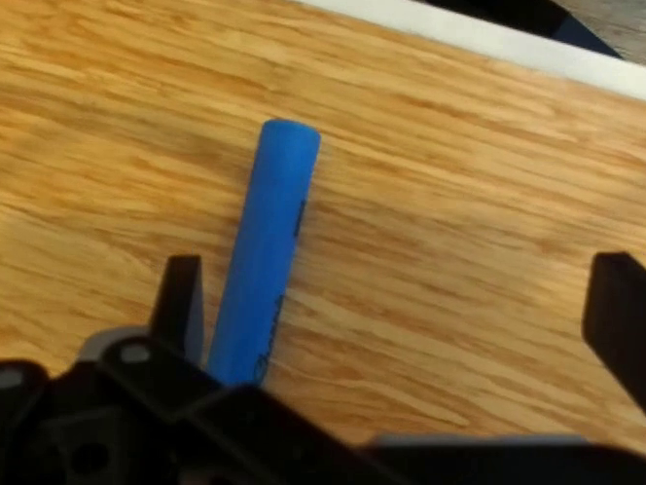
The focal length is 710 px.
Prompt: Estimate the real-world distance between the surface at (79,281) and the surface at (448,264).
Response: 11cm

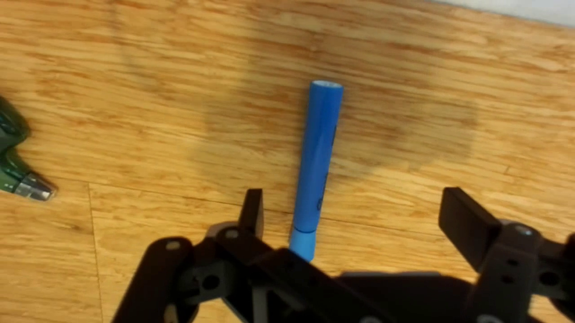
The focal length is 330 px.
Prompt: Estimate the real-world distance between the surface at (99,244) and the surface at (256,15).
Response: 19cm

